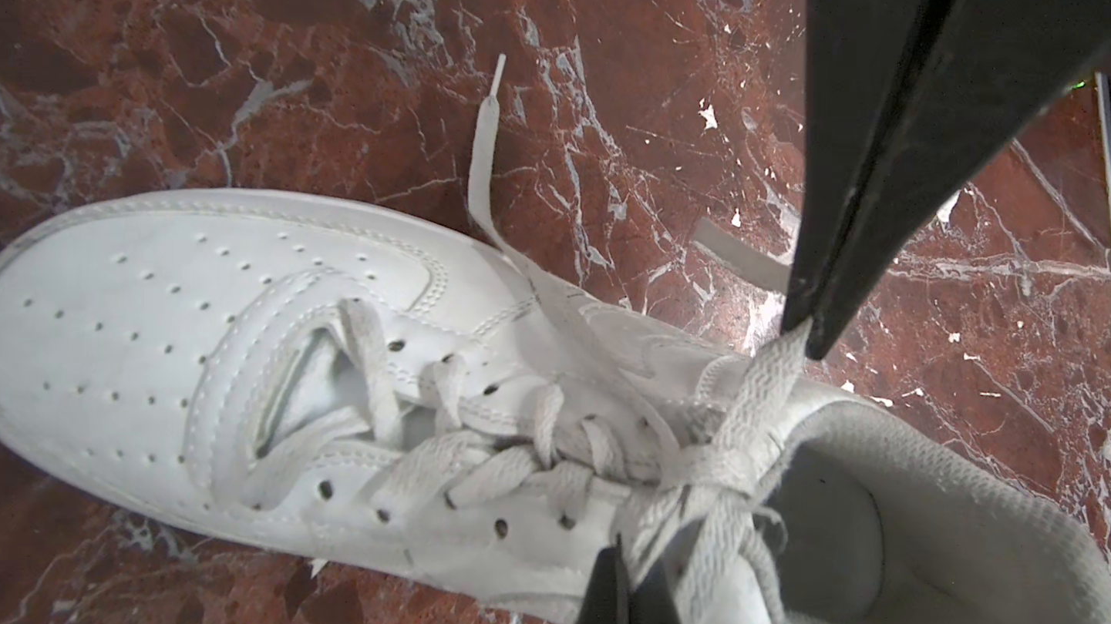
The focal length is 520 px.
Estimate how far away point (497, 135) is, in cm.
21.8
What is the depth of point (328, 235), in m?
0.141
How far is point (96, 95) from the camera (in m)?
0.172
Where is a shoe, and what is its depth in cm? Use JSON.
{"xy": [308, 377], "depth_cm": 11.8}
